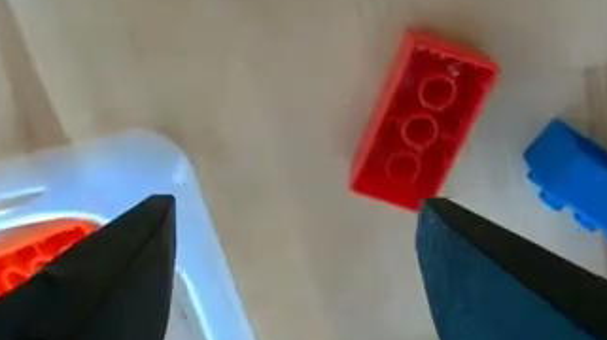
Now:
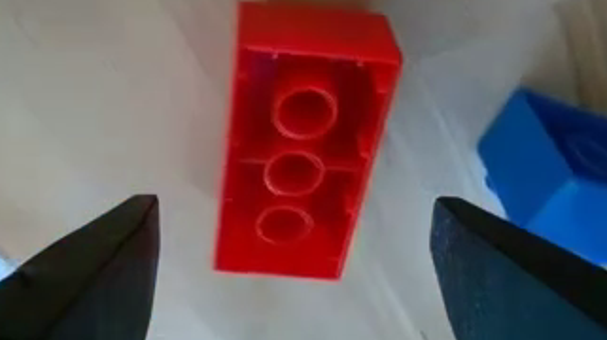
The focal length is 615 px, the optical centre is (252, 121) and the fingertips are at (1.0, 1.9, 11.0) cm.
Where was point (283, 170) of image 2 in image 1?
[413, 128]
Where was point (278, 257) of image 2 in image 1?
[394, 189]
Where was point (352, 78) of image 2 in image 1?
[466, 79]
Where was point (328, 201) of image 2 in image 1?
[432, 158]
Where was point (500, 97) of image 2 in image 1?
[543, 123]
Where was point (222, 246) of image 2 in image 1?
[362, 173]
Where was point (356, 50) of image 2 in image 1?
[473, 59]
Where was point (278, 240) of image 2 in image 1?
[397, 177]
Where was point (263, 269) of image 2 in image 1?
[382, 196]
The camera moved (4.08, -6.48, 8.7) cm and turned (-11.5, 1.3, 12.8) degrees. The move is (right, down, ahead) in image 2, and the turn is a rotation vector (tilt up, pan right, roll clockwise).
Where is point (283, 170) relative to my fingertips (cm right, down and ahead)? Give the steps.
In image 1: (413, 128)
Lens distortion: small
Corrected for the turn = (413, 128) rotated by (11.5, -1.3, -12.8) degrees = (385, -31)
Disparity in y = -31 − 170 = -201 px
Pixels from centre = -31 − 121 = -152 px
Depth = (focal length × move down − pixels from centre × move ahead) / disparity = (615 × (-6.48) − (-152) × 8.7) / (-201) = (-3985.2 − (-1322.4)) / (-201) = -2662.8 / (-201) = 13.2 cm
Right of the camera = (x − centre x) × depth / focal length = (283 − 252) × 13.2 / 615 = 0.7 cm
Down from the camera = (y − centre y) × depth / focal length = (170 − 121) × 13.2 / 615 = 1.1 cm
Offset = (right, down, depth) − fingertips = (0.7, 1.1, 13.2) − (1.0, 1.9, 11.0) = (-0.3, -0.8, 2.2) cm
Between the fingers? no
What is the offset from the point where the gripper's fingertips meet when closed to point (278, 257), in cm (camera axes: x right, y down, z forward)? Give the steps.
In image 1: (394, 189)
Lens distortion: small
Corrected for the turn = (394, 189) rotated by (11.5, -1.3, -12.8) degrees = (378, 35)
Disparity in y = 35 − 257 = -222 px
Pixels from centre = 35 − 121 = -86 px
Depth = (focal length × move down − pixels from centre × move ahead) / disparity = (615 × (-6.48) − (-86) × 8.7) / (-222) = (-3985.2 − (-748.2)) / (-222) = -3237 / (-222) = 14.6 cm
Right of the camera = (x − centre x) × depth / focal length = (278 − 252) × 14.6 / 615 = 0.6 cm
Down from the camera = (y − centre y) × depth / focal length = (257 − 121) × 14.6 / 615 = 3.2 cm
Offset = (right, down, depth) − fingertips = (0.6, 3.2, 14.6) − (1.0, 1.9, 11.0) = (-0.4, 1.3, 3.6) cm
Between the fingers? no
